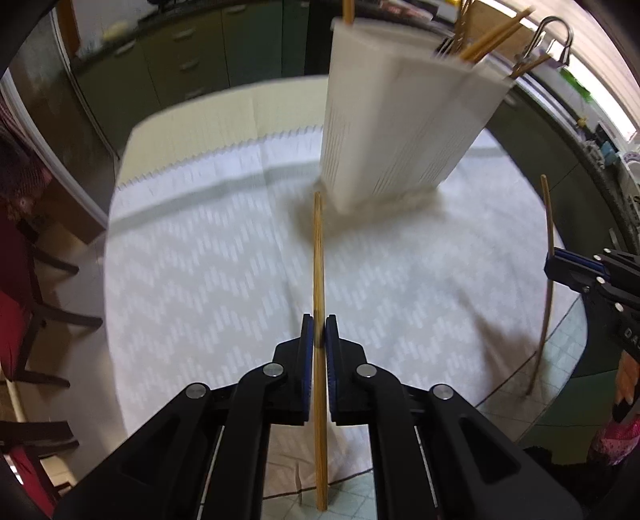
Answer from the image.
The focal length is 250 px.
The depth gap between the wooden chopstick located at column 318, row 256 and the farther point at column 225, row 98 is 6 inches.
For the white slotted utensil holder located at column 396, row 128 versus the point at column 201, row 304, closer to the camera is the white slotted utensil holder located at column 396, row 128.
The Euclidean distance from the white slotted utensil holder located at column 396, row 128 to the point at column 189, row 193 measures 8 inches.
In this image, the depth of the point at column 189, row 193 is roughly 9 inches.
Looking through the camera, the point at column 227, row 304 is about 7 inches away.
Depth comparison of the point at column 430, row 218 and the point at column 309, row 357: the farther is the point at column 430, row 218.
